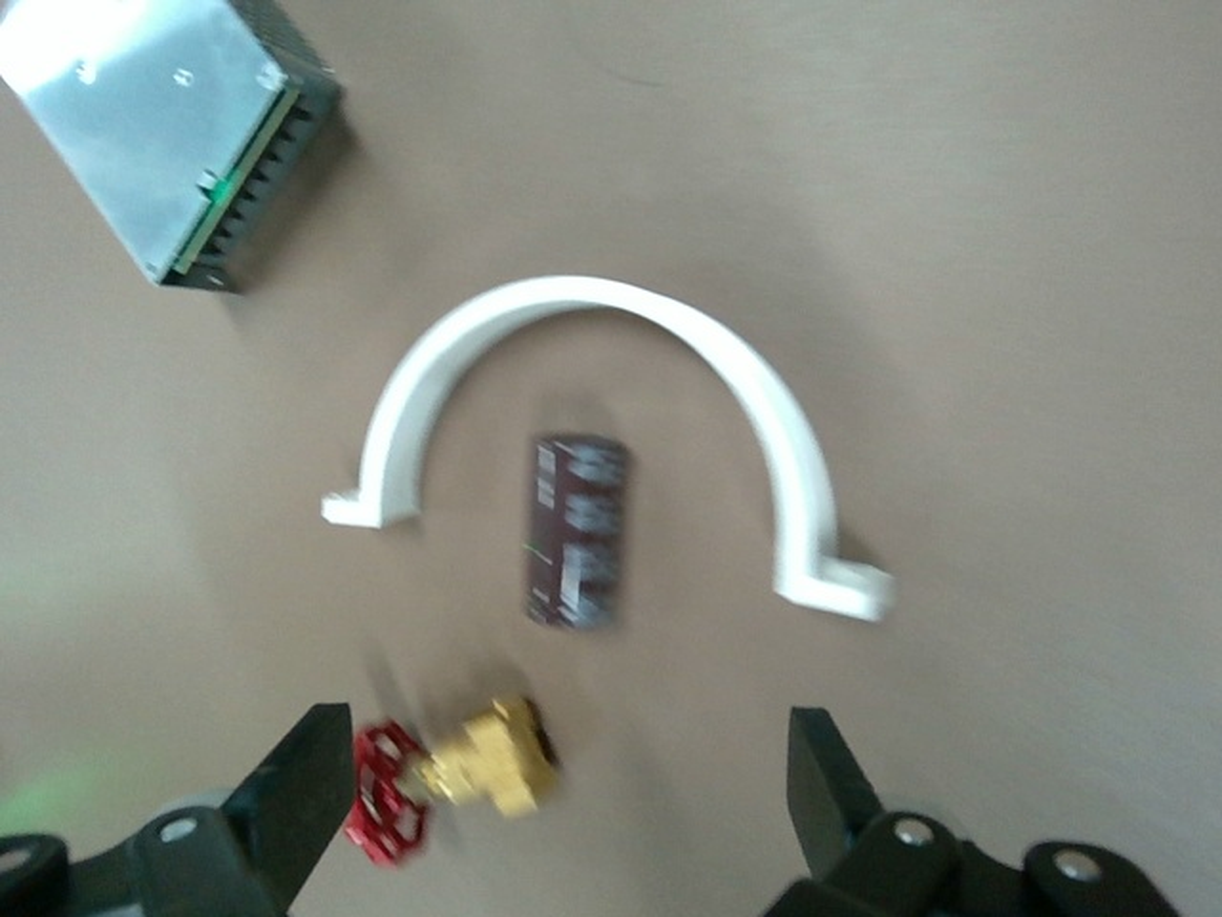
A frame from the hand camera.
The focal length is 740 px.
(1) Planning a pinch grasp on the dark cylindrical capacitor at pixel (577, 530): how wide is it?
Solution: ~0.033m
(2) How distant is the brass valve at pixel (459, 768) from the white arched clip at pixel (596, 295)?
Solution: ~0.174m
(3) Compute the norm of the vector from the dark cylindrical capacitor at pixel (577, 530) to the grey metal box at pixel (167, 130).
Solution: ~0.209m
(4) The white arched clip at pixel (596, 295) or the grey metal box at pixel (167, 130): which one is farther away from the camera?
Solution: the grey metal box
